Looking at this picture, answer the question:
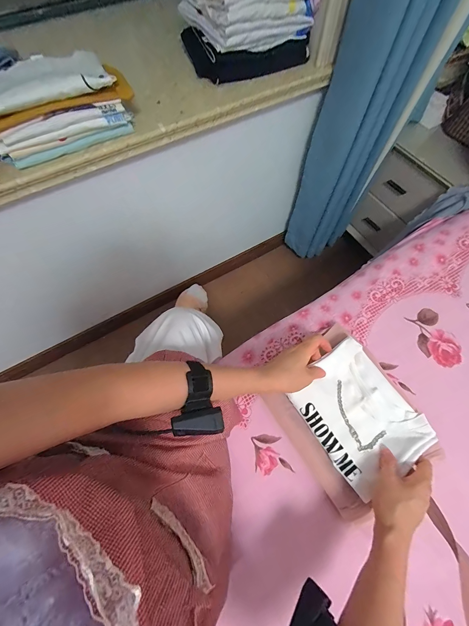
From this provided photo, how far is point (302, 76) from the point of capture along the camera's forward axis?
677mm

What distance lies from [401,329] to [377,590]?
0.443 metres

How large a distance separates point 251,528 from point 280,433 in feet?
0.518

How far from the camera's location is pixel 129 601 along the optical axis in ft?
0.642

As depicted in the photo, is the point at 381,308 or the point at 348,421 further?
the point at 381,308

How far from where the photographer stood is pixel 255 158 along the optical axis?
83.6 centimetres

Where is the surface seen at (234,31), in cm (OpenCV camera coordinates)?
(0.0, -60.4, 58.5)

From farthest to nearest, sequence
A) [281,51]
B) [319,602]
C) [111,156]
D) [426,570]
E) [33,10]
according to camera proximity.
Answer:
1. [33,10]
2. [281,51]
3. [111,156]
4. [426,570]
5. [319,602]

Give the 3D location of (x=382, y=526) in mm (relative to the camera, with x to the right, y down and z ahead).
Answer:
(195, 280, 358)

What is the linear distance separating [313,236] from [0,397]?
1089mm

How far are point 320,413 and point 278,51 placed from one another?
2.759ft

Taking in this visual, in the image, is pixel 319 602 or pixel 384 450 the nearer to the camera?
pixel 319 602

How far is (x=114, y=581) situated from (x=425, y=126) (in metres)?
1.297

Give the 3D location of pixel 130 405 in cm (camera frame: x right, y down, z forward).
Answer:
(-13.0, 11.6, 34.1)

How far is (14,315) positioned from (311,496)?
33.30 inches

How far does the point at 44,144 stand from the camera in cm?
53.1

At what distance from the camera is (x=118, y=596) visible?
0.191 metres

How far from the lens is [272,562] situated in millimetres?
435

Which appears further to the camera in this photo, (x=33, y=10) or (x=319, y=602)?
(x=33, y=10)

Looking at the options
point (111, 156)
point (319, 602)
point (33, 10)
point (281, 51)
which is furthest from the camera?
point (33, 10)

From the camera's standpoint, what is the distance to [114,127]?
56.2 centimetres

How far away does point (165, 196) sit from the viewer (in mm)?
789

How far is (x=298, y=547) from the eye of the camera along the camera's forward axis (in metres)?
0.441
